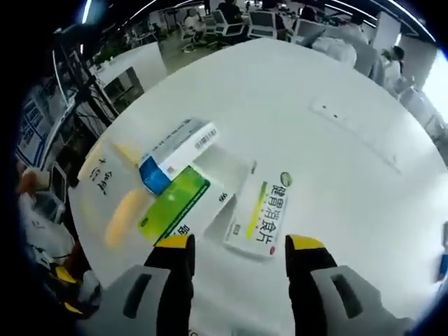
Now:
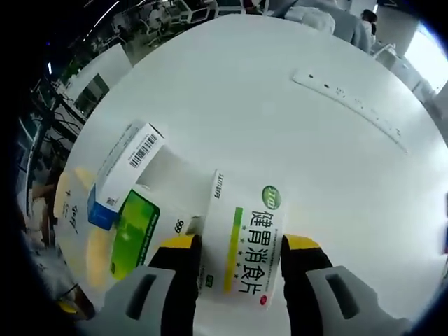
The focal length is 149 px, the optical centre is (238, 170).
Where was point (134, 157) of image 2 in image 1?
[199, 142]
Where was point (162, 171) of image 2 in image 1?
[210, 158]
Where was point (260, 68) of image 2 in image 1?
[288, 96]
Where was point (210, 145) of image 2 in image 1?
[248, 147]
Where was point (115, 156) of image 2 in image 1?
[180, 138]
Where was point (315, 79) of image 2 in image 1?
[327, 109]
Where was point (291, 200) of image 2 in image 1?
[300, 191]
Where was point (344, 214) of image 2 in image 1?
[338, 208]
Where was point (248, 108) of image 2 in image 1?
[276, 126]
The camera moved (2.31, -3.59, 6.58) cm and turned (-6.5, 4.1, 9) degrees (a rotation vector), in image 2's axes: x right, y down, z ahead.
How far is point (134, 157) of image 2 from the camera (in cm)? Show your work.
Match in image 1: (199, 142)
Lens distortion: too large to triangulate
Estimated depth: about 11.3 cm
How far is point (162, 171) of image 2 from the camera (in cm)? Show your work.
Match in image 1: (210, 158)
Lens distortion: too large to triangulate
Estimated depth: about 15.5 cm
